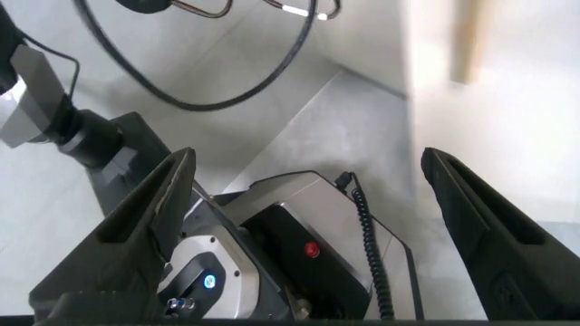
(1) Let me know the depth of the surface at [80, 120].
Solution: about 56.3 cm
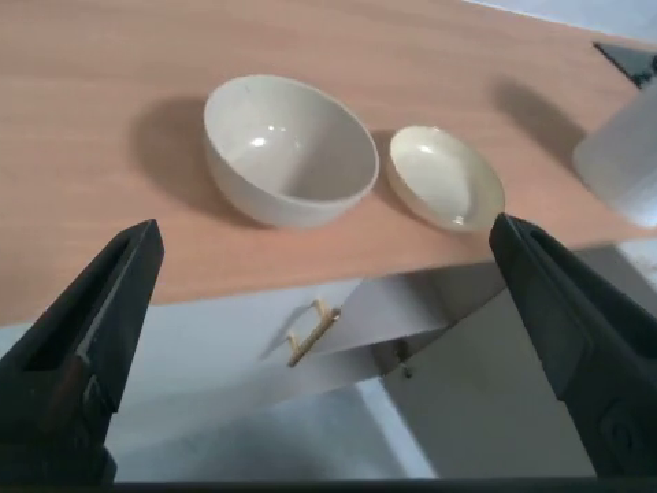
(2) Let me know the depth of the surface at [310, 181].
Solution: about 37.5 cm
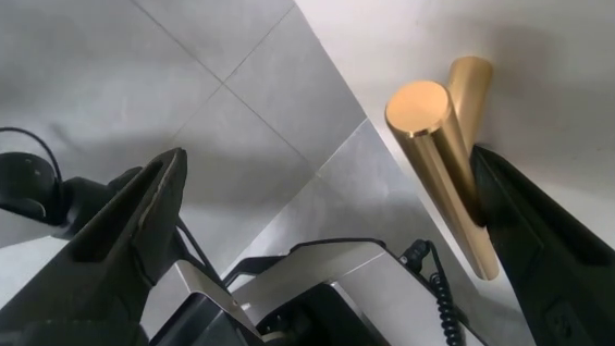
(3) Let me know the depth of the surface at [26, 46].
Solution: about 48.5 cm
